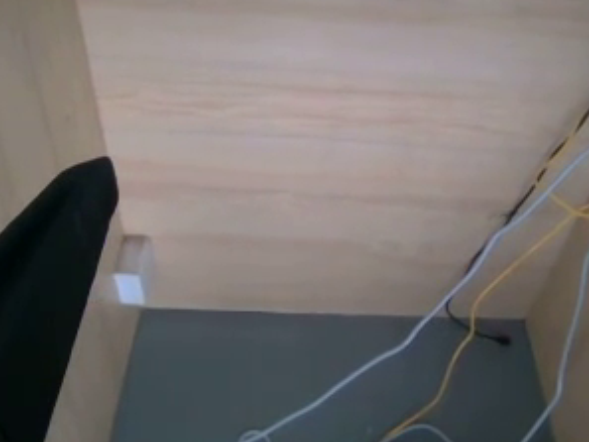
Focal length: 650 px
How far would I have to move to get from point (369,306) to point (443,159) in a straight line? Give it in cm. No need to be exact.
About 40 cm.

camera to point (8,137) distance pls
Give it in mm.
Maybe 647 mm.

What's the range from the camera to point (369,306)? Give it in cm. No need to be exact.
I'd estimate 128 cm.

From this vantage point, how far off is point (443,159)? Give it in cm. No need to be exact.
Roughly 100 cm.

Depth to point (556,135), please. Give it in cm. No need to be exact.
It's roughly 96 cm from the lens.

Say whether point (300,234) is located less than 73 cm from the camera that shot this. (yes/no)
No.

